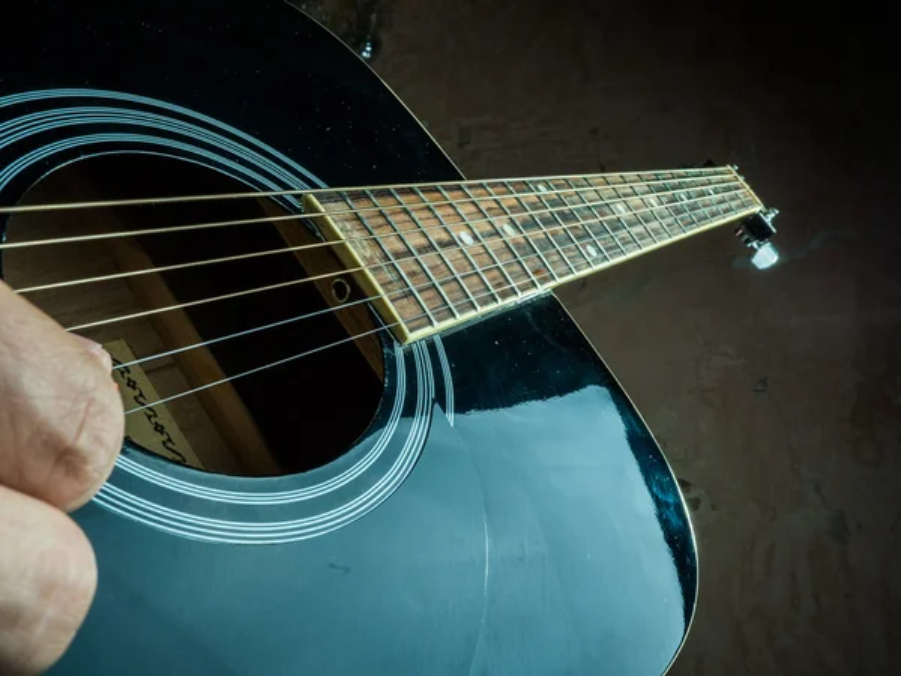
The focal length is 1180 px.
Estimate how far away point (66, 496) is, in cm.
34.7
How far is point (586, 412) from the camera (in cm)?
62.6
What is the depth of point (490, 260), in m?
0.606
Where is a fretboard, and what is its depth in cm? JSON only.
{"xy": [514, 235], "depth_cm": 62.7}
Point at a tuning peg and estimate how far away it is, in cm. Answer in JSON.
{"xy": [760, 238], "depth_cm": 87.0}
